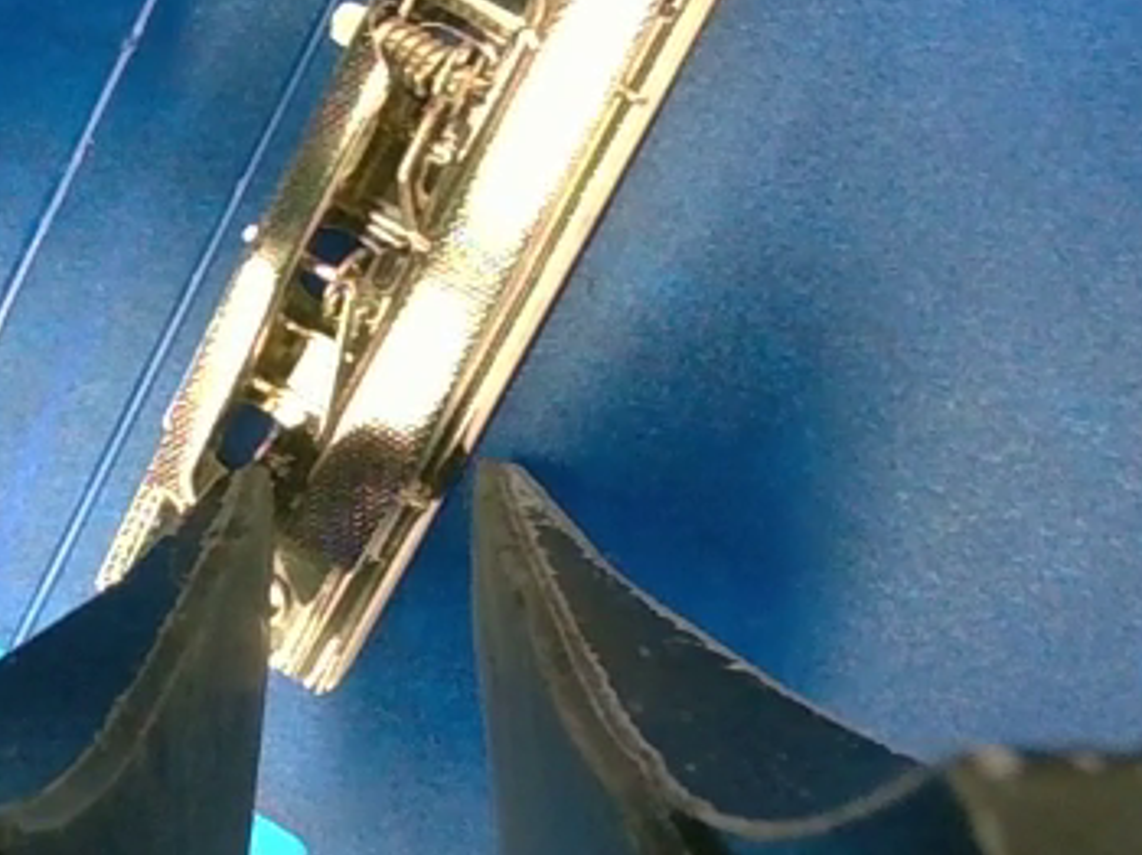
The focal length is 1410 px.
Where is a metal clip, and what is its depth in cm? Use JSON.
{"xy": [517, 34], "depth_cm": 14.5}
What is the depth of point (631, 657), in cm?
9.1
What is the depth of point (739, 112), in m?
0.15
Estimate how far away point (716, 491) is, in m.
0.15
